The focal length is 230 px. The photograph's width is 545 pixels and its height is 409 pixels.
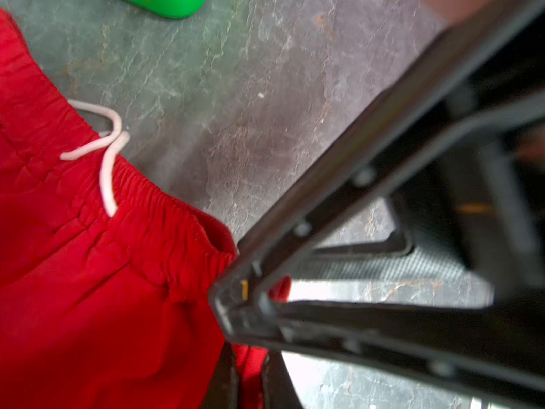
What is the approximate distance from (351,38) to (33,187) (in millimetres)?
331

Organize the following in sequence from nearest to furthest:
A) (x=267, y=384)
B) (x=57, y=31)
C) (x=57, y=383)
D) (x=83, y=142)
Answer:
(x=267, y=384)
(x=57, y=383)
(x=83, y=142)
(x=57, y=31)

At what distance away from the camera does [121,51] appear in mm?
185

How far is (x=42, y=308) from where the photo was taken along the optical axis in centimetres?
11.6

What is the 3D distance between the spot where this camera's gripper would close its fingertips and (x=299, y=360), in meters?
0.105

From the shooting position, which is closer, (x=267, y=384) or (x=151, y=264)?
(x=267, y=384)

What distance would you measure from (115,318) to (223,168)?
4.83 inches

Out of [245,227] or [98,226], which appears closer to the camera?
[98,226]

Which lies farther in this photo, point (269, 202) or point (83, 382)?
point (269, 202)

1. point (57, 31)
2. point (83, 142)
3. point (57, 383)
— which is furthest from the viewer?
point (57, 31)

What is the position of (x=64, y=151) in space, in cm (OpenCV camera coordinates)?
(-13.7, -3.3, 13.7)

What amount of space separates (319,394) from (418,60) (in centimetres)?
20.3

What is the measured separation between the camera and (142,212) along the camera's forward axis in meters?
0.134

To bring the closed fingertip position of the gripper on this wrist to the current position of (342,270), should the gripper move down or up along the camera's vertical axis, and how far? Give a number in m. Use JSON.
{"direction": "up", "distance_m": 0.026}

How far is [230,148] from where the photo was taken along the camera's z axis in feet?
0.648

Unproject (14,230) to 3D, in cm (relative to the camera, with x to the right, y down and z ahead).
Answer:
(-15.1, 1.4, 12.0)

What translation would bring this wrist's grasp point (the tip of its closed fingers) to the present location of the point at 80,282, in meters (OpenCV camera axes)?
(-0.103, -0.008, 0.031)

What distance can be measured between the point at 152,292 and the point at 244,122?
149mm

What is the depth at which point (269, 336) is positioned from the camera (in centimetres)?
6.2

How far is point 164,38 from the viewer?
0.201 metres

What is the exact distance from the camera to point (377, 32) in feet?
0.965

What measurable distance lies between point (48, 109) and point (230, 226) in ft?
0.474

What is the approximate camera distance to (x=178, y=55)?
202mm

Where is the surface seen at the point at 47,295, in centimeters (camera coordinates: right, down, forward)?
(-12.7, 4.8, 11.7)

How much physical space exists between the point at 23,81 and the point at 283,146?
0.193 m

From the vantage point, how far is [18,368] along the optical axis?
0.355 feet

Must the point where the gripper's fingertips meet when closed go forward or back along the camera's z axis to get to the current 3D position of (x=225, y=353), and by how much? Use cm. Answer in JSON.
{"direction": "back", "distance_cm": 2.0}
